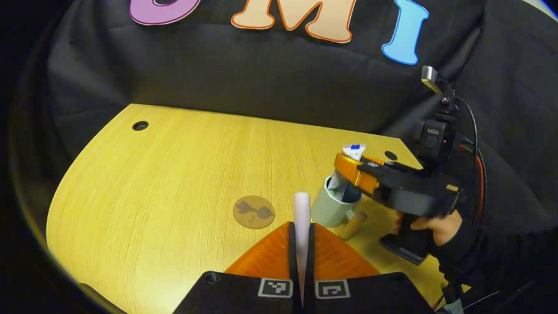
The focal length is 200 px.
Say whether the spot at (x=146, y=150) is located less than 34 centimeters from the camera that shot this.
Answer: no
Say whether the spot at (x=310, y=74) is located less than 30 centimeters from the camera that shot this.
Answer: no
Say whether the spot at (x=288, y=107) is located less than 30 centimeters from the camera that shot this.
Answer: no
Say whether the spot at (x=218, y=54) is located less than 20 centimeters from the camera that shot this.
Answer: no
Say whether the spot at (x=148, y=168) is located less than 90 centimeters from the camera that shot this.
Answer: yes
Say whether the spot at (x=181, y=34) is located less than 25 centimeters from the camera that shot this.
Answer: no
